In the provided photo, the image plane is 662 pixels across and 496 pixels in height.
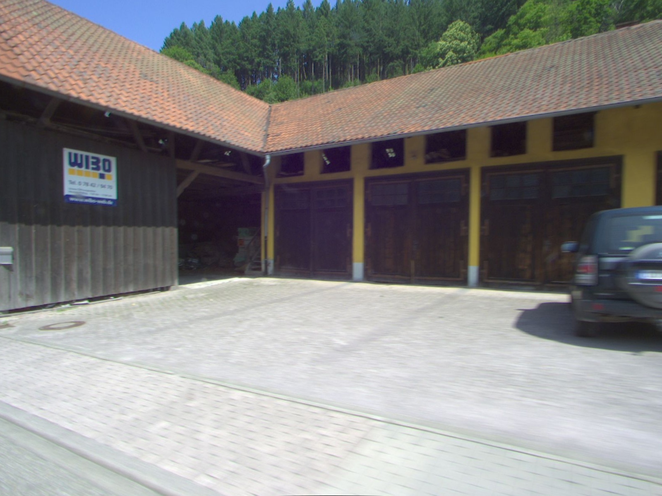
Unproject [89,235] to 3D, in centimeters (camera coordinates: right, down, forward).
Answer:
(-613, -31, 1028)

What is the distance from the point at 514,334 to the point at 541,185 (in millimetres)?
6340

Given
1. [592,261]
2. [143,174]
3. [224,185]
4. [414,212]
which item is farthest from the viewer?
[224,185]

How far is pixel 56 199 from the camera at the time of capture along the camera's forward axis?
9665 mm

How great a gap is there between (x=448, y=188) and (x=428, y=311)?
17.2 feet

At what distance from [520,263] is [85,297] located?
11.7 meters

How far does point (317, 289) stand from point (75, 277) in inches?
253

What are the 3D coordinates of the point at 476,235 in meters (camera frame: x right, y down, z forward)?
(4.35, -0.37, 12.18)

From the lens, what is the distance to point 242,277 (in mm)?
16462

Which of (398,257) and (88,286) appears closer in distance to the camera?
(88,286)

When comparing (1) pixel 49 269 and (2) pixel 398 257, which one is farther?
(2) pixel 398 257

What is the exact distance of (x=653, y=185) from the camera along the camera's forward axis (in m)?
10.0

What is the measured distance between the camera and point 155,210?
11.9m

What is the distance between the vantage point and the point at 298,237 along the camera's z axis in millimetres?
15550

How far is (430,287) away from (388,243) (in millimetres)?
1996

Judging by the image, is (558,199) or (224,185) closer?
(558,199)

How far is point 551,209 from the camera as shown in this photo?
11.1 metres

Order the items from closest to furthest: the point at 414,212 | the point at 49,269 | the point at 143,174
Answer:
the point at 49,269
the point at 143,174
the point at 414,212

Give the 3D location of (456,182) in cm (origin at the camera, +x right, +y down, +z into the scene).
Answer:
(383, -192, 1243)

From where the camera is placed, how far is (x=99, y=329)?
7591 mm

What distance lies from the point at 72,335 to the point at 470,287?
10173 millimetres

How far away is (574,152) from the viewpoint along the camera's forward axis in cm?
1089

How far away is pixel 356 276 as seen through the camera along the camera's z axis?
46.7 ft
